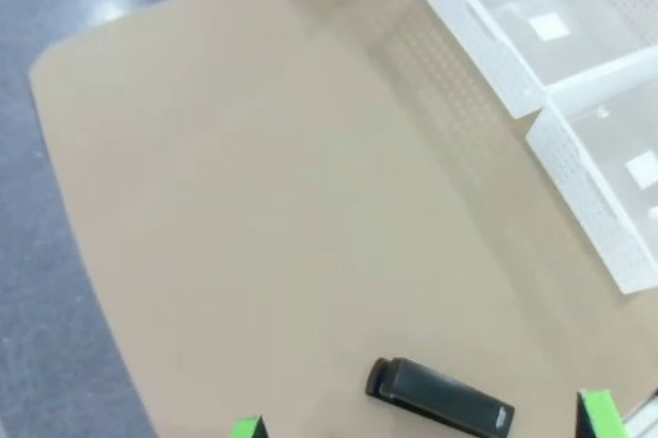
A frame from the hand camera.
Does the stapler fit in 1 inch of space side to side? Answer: no
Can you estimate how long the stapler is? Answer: 4.7 inches
